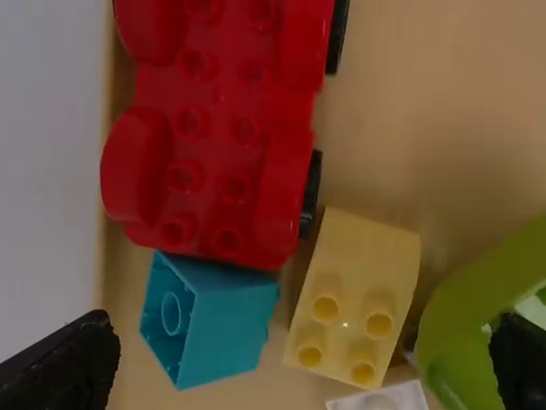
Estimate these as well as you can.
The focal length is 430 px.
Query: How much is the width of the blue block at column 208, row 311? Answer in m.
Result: 0.042 meters
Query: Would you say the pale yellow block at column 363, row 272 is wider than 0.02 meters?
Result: yes
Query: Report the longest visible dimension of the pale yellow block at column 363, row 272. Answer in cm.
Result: 5.0 centimeters
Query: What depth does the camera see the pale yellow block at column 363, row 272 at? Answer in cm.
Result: 12.9 centimeters
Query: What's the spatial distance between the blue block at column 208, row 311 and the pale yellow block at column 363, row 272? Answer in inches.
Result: 1.8 inches
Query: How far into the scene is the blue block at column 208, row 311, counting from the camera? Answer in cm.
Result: 12.4 centimeters
